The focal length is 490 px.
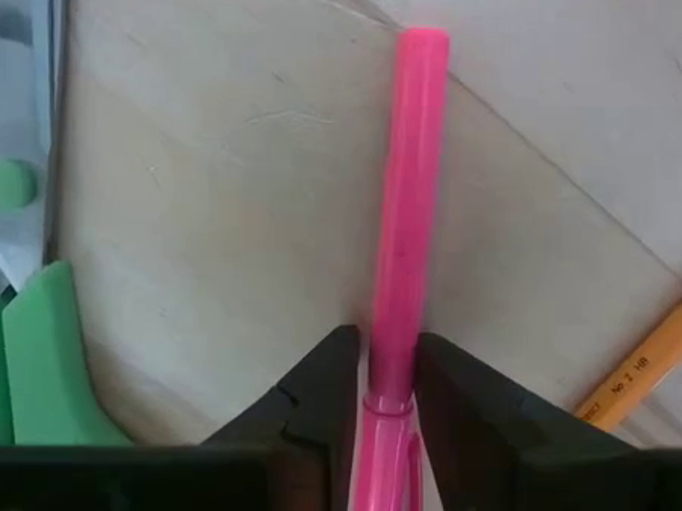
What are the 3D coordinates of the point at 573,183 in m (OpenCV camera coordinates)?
(0.043, -0.013, 0.091)

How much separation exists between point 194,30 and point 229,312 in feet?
0.174

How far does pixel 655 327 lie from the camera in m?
0.099

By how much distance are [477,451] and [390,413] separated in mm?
28

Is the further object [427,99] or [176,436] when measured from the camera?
[176,436]

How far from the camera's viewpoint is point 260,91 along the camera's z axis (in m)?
0.088

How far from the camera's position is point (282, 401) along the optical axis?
7.0 centimetres

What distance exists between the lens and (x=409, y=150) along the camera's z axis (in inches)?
3.39

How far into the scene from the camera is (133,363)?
10.5 centimetres

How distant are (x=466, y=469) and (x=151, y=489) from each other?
0.055m

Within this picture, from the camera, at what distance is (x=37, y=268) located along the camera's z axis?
98 mm

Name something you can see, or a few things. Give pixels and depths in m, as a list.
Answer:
- pink marker [401, 197]: 0.088 m

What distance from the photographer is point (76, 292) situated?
0.330ft

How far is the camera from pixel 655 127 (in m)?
0.088

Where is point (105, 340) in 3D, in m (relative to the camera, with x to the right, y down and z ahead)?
(-0.050, 0.018, 0.103)

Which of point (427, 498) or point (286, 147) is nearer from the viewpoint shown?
point (286, 147)

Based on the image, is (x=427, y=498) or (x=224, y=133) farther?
(x=427, y=498)
